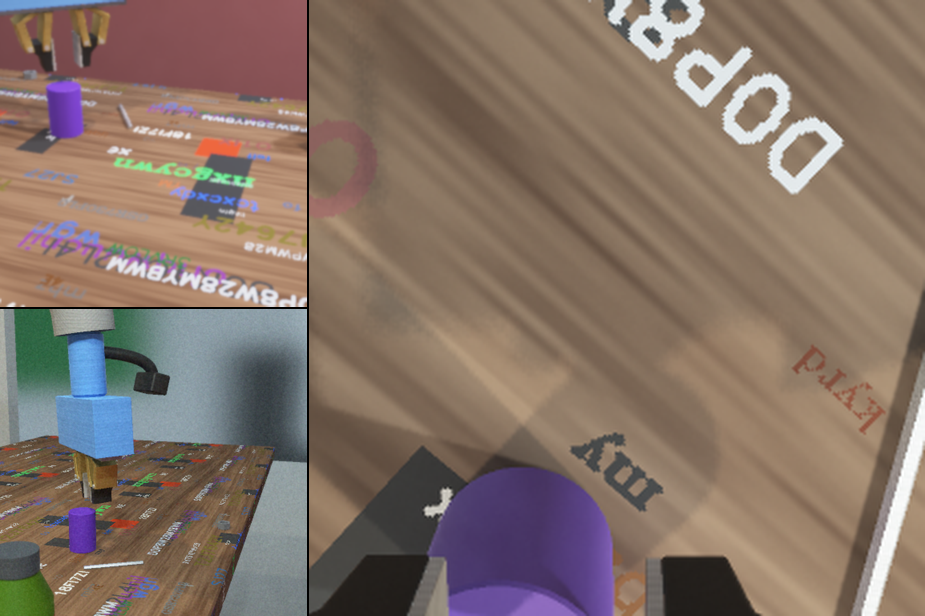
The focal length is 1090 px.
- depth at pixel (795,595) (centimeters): 19.8
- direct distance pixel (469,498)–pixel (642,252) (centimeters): 5.1
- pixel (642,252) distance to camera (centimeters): 18.6
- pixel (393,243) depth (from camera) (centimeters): 18.5
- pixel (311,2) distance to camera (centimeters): 17.7
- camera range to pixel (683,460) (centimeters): 19.3
